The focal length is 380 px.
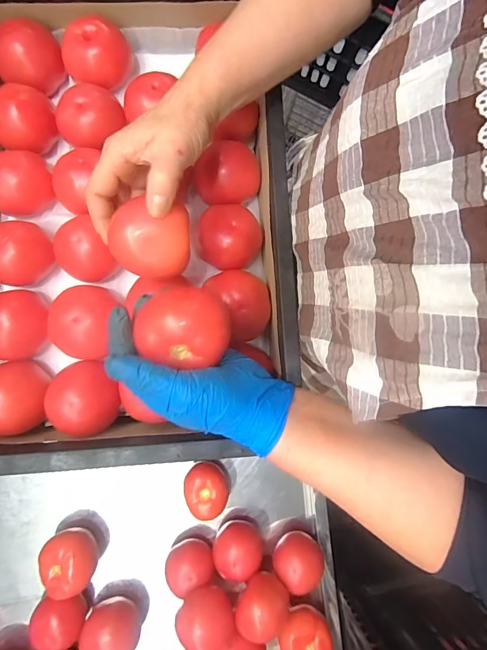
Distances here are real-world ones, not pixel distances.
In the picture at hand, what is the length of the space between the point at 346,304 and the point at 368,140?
112 millimetres

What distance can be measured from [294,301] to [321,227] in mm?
83

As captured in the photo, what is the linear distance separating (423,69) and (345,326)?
166 millimetres

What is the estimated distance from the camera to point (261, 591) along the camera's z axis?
52.6cm

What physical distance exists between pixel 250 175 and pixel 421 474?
0.313 m

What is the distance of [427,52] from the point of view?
201 mm

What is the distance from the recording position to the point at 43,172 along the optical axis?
15.08 inches

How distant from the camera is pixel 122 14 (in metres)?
0.394

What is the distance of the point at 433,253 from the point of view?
209mm

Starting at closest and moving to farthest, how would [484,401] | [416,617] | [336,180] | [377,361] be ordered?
[484,401] → [377,361] → [336,180] → [416,617]

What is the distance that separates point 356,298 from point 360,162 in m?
0.092

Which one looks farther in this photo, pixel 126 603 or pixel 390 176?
pixel 126 603

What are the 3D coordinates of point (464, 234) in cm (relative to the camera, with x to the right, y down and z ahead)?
(11.5, -4.8, 19.4)

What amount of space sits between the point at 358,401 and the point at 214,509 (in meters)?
0.363

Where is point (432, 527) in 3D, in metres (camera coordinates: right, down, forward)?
(0.137, 0.142, 0.293)

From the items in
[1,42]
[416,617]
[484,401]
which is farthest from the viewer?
[416,617]

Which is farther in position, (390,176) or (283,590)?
(283,590)

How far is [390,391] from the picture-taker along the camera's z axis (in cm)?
24.4

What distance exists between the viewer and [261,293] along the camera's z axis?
39.1cm

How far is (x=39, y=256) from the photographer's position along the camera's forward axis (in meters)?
0.382

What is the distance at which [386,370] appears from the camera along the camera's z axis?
0.242 meters

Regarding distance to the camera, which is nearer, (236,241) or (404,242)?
(404,242)

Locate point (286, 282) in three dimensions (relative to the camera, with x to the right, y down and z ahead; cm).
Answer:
(4.3, -4.5, 37.0)
